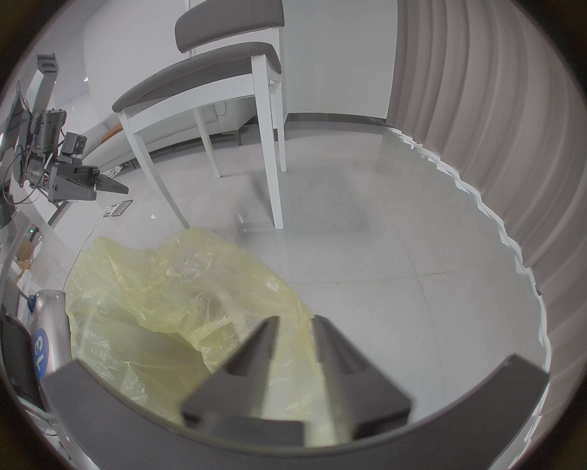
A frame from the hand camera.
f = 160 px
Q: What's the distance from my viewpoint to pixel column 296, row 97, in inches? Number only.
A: 51.5
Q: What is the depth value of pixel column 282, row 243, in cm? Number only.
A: 44.8
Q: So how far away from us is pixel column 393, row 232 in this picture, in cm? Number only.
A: 45.5
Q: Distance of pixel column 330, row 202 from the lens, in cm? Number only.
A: 55.8
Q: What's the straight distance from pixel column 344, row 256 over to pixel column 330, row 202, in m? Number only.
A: 0.228
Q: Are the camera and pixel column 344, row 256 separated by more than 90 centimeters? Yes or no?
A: No.
